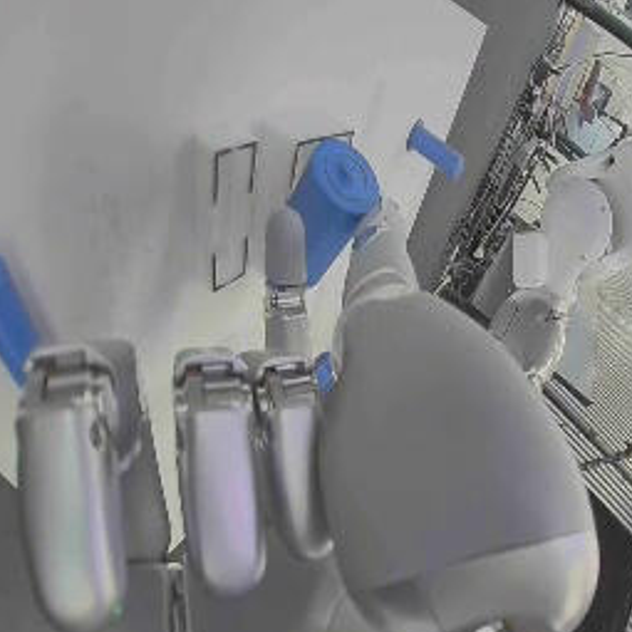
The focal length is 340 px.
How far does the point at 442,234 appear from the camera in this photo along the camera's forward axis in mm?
562

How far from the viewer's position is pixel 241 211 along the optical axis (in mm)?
147

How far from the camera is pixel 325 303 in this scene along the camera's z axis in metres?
0.282

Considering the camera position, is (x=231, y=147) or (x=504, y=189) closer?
(x=231, y=147)

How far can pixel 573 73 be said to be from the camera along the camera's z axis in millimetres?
609

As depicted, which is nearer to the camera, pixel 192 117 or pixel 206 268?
pixel 192 117

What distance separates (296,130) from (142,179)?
73 mm

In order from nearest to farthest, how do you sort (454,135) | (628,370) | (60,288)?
(60,288)
(454,135)
(628,370)

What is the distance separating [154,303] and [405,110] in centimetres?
18.5

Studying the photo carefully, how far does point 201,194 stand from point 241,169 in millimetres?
19

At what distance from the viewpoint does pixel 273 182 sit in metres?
0.153

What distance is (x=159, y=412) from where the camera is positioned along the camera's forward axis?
0.176 metres

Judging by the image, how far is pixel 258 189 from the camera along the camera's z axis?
14.8 cm

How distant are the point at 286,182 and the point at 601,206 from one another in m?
0.303

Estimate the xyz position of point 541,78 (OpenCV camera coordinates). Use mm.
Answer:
(431, -378, 494)

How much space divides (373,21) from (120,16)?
121 mm

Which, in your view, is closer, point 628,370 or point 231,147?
point 231,147

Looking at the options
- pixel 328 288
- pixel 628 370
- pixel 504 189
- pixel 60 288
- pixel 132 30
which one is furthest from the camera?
pixel 628 370

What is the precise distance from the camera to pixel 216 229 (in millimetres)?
142

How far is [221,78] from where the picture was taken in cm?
10.5

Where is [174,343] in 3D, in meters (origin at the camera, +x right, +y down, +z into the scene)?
(-0.071, 0.011, 0.161)

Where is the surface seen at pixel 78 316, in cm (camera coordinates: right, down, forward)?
(-8.8, 0.0, 10.8)

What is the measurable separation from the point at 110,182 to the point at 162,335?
70 millimetres
